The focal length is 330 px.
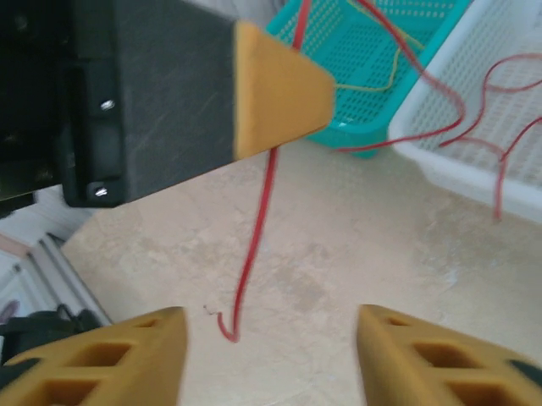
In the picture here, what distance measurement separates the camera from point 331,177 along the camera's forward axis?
470mm

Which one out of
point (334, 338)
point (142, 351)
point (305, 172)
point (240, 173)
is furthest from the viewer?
point (240, 173)

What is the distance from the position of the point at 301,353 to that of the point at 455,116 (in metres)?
0.348

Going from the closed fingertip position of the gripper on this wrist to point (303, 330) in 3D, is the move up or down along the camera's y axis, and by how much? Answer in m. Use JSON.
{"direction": "down", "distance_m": 0.114}

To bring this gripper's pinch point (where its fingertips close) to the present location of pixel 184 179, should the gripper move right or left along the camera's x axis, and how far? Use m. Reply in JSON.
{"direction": "left", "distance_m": 0.024}

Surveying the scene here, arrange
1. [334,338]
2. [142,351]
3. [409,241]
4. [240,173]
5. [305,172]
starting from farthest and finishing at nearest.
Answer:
[240,173] → [305,172] → [409,241] → [334,338] → [142,351]

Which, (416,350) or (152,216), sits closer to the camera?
(416,350)

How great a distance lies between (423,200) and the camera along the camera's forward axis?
407mm

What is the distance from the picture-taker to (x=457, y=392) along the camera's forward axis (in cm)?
6.0

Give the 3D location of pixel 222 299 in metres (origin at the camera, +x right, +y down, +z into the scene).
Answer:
(-0.061, 0.128, 0.435)

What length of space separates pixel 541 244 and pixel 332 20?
1.591ft

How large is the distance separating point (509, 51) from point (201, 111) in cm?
54.3

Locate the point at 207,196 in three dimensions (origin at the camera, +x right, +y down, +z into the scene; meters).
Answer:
(-0.098, -0.007, 0.533)

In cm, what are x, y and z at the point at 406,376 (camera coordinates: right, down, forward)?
(2.6, 3.3, 6.2)

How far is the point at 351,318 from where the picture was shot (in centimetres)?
36.8

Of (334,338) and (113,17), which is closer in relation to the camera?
(113,17)

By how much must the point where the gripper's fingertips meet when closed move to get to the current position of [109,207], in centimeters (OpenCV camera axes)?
(-4.9, -3.2, 0.7)

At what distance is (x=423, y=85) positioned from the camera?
36.2 cm

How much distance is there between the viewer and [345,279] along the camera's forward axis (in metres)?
0.392

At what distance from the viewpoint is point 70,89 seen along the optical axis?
0.093m

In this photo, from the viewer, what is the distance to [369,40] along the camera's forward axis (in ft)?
1.892

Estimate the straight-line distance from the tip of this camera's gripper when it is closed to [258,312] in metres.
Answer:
0.332

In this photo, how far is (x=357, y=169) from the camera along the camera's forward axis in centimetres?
46.1

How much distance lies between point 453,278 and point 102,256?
511 millimetres

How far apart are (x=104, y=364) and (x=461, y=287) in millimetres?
365

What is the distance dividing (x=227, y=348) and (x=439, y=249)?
27.3 cm
